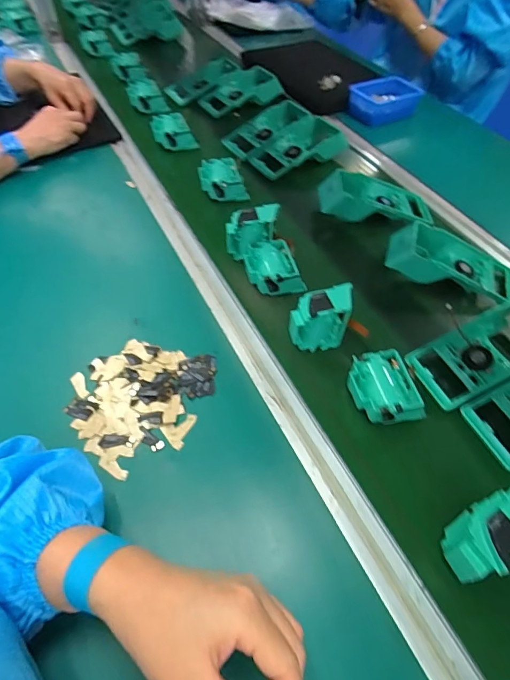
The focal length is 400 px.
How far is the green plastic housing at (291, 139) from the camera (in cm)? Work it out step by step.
Endpoints: (222, 141), (346, 146)
Real size ≈ 24.8 cm
Size in pixels = √((346 − 222)² + (146 − 141)²) = 124 px
Depth = focal length × real size ÷ size in pixels = 400 × 24.8 ÷ 124 = 80.0 cm
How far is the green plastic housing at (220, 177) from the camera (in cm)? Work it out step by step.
Endpoints: (201, 160), (249, 200)
Real size ≈ 10.8 cm
Size in pixels = √((249 − 201)² + (200 − 160)²) = 62 px
Depth = focal length × real size ÷ size in pixels = 400 × 10.8 ÷ 62 = 69.7 cm
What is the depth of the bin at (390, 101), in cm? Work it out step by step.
Endpoints: (348, 110), (423, 91)
Real size ≈ 18.0 cm
Size in pixels = √((423 − 348)² + (110 − 91)²) = 77 px
Depth = focal length × real size ÷ size in pixels = 400 × 18.0 ÷ 77 = 93.5 cm
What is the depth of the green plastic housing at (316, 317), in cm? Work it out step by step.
Endpoints: (322, 289), (322, 351)
Real size ≈ 7.6 cm
Size in pixels = 351 − 289 = 62 px
Depth = focal length × real size ÷ size in pixels = 400 × 7.6 ÷ 62 = 49.0 cm
